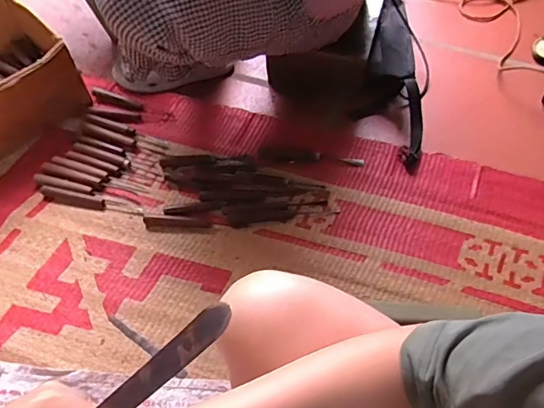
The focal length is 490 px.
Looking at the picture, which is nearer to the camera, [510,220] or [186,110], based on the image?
[510,220]

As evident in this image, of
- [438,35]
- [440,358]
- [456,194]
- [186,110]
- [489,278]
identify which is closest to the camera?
[440,358]

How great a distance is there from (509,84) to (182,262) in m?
0.804

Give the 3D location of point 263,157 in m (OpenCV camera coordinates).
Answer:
(-0.011, -0.087, 0.977)

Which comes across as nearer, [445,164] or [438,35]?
[445,164]

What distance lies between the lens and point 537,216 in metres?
0.874

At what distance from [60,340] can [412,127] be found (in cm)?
73.8

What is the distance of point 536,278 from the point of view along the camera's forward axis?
805mm

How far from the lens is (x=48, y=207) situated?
0.931 m

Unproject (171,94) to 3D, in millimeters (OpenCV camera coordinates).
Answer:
(-207, -228, 1084)

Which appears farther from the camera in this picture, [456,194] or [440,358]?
[456,194]

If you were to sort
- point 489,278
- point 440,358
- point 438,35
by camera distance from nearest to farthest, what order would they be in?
point 440,358
point 489,278
point 438,35

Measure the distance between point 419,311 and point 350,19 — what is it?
55.4cm

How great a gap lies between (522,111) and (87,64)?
98.3 cm

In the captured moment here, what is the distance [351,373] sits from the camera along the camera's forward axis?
335mm

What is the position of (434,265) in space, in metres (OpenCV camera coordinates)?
(0.285, 0.108, 0.819)

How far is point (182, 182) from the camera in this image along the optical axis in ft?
3.100

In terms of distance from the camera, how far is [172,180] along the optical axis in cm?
95.2

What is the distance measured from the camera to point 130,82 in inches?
42.81

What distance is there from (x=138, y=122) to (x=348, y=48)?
47.2cm

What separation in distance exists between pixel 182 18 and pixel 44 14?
68.3 centimetres

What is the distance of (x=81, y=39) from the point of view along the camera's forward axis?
120.4 centimetres

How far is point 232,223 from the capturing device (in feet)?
2.923
